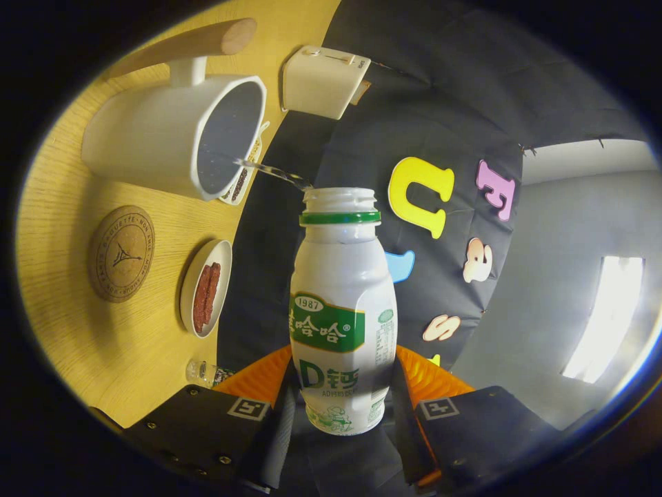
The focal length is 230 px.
(1) Can you tell if the surface at (307, 266) is closer to the camera than the small dish located at (206, 288)?
A. Yes
B. No
Solution: A
(2) So how far is the white cup located at (176, 138) from the surface at (358, 295)?
A. 15.9 centimetres
B. 11.2 centimetres
Solution: B
(3) What is the depth value of the surface at (267, 194)?
A. 76.2 centimetres
B. 51.9 centimetres
C. 35.3 centimetres
D. 24.0 centimetres
Solution: A
(4) Between the surface at (185, 188) and the uncapped bottle located at (342, 310), what's the distance?
A. 22.0 centimetres
B. 4.6 centimetres
C. 10.1 centimetres
D. 2.1 centimetres
Solution: C
(5) Report the point-to-point distance between the surface at (526, 221) and the small dish located at (206, 288).
A. 214.3 centimetres
B. 315.6 centimetres
Solution: A
(6) Which is more close to camera, the surface at (185, 188) or the white cup located at (176, 138)?
A. the surface at (185, 188)
B. the white cup located at (176, 138)
Solution: B
